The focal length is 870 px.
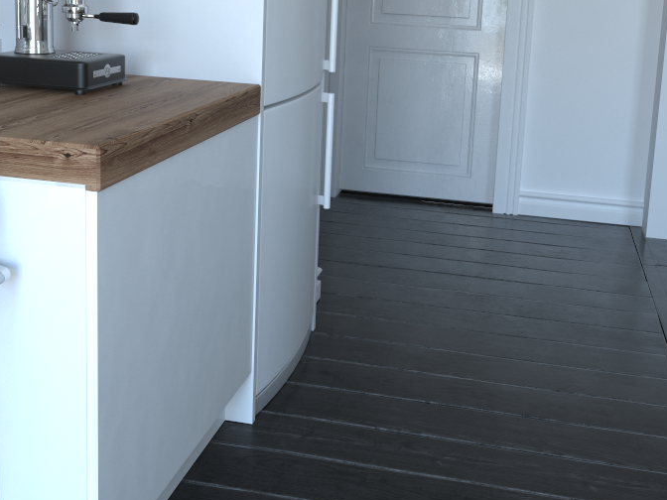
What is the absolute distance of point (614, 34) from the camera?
3.93 metres

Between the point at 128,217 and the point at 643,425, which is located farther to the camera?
the point at 643,425

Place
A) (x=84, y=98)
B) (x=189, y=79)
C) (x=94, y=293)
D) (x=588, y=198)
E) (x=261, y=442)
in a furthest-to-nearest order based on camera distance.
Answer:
(x=588, y=198), (x=261, y=442), (x=189, y=79), (x=84, y=98), (x=94, y=293)

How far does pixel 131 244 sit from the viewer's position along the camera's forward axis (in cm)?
151

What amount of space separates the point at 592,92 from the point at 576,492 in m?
2.42

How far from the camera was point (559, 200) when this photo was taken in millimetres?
4225

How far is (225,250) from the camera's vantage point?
1.99 meters

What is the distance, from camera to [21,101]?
170cm

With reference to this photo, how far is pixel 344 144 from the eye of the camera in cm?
446

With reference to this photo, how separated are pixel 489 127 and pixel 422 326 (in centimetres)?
162

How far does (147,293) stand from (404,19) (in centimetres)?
294

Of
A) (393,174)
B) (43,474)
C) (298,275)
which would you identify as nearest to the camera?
(43,474)

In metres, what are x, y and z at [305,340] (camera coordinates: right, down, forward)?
(-0.08, 0.27, 2.75)

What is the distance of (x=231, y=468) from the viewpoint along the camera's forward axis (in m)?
2.15

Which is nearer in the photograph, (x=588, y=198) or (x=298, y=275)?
(x=298, y=275)

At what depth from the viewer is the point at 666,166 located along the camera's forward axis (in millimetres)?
3873

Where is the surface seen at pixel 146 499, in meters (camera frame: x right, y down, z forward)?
(-0.35, 0.46, 1.73)

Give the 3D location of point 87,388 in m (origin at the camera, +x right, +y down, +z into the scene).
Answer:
(-0.39, 0.22, 1.47)

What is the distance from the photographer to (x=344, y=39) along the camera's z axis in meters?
4.28

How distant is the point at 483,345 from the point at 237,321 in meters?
1.00

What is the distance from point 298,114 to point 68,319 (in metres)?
1.05

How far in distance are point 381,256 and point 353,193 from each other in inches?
41.8

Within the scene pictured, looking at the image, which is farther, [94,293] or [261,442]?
[261,442]
